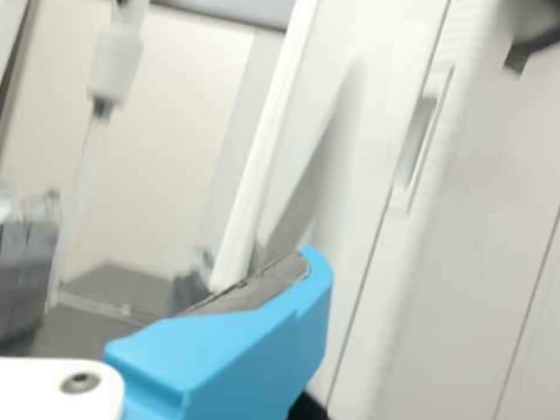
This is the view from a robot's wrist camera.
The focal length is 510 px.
Point 1,134 is how far from the camera?
=> 1413 mm
Give me the range from the camera to point 399,367.
=> 377 mm
Give me the range from the camera to point 347,316.
=> 406 mm
Depth estimate for point 330,386, please.
=> 406 mm
Checking: how far is point 481,349 from my camera right now?
=> 406 mm
what depth is point 493,97 at
=> 371 mm
So how far away from us is point 431,189 in this picture?
=> 372 mm
